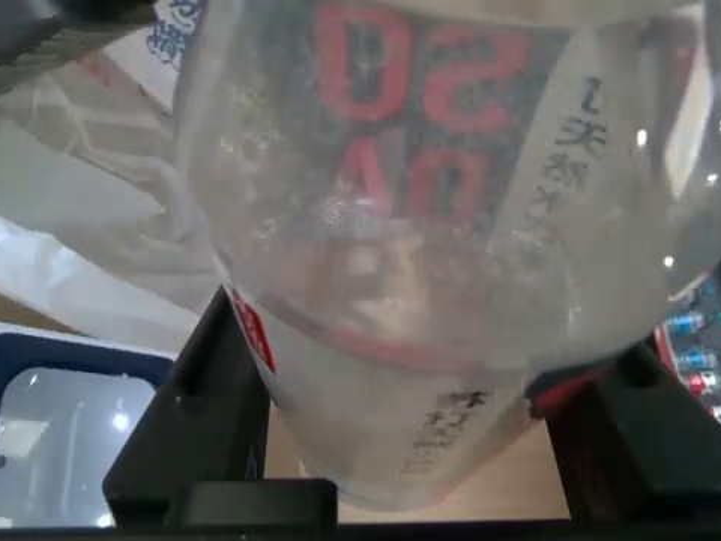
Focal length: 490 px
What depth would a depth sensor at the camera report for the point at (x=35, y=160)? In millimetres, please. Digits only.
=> 253
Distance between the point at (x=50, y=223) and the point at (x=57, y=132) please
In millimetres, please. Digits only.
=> 61
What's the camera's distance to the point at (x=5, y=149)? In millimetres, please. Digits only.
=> 239
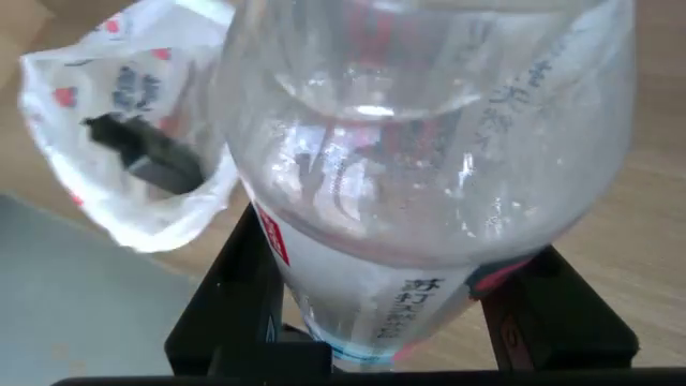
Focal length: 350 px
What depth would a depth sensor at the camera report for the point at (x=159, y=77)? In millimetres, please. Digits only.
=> 495
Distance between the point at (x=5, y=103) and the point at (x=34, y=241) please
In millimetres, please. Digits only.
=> 1132
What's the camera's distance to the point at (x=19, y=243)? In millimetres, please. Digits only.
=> 1496
